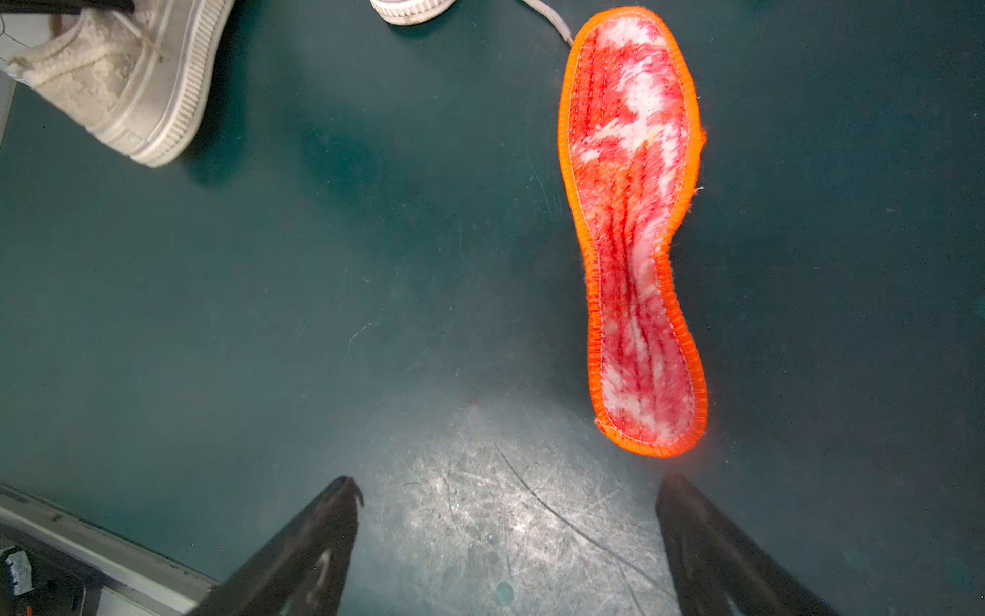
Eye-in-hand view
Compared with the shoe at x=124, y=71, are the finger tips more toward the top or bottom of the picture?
Bottom
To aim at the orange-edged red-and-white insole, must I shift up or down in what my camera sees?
Up
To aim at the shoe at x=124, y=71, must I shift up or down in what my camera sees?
Up
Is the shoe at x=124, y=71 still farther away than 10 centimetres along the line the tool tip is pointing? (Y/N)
Y
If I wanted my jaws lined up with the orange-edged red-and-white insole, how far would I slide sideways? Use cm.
Right: 7.0 centimetres
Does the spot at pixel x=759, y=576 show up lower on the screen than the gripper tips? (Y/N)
Y
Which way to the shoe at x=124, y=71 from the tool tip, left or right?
Left
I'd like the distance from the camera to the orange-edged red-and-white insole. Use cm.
19.6 centimetres
